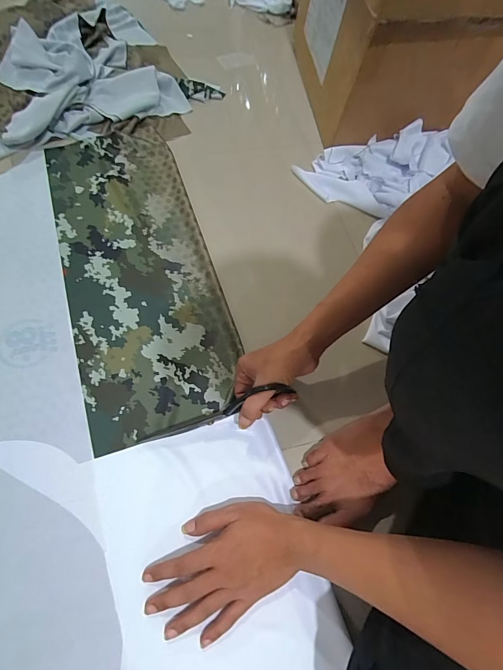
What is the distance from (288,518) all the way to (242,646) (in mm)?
150

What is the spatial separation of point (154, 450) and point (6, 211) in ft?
1.62

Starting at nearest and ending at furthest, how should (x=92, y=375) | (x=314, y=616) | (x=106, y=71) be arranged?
(x=314, y=616) → (x=92, y=375) → (x=106, y=71)

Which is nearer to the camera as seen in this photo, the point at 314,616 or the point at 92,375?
the point at 314,616

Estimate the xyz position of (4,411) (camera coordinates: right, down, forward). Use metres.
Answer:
(-0.339, 0.105, 0.456)

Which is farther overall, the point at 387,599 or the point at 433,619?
the point at 387,599

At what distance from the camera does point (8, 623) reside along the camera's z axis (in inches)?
14.65

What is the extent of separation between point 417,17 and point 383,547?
2.229 ft

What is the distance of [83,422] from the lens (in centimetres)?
46.9

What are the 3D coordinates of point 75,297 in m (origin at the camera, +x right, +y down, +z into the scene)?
(-0.284, -0.060, 0.543)

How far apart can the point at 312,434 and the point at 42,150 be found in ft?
2.35

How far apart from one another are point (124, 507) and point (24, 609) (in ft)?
0.48

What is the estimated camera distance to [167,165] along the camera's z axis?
0.68m

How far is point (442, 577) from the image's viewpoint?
28.3 cm

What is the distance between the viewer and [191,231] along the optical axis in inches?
24.36

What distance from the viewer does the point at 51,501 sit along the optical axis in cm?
42.2

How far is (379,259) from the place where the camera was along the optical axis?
0.42 meters

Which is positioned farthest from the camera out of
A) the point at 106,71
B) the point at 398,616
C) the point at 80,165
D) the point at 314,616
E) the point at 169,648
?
the point at 106,71

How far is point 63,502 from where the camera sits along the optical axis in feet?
1.39

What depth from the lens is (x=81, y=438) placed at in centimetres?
46.0

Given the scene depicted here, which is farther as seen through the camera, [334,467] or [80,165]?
[80,165]

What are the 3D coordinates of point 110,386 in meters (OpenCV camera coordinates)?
(-0.207, 0.076, 0.495)

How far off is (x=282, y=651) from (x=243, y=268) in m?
0.52
